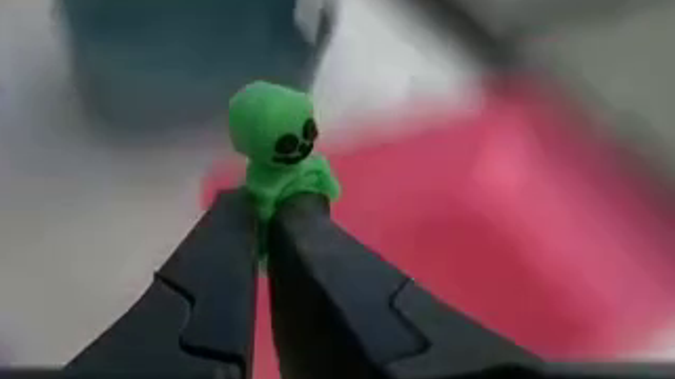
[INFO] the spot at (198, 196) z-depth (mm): 360
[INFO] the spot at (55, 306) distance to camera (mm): 301
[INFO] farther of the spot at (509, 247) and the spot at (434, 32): spot at (434, 32)
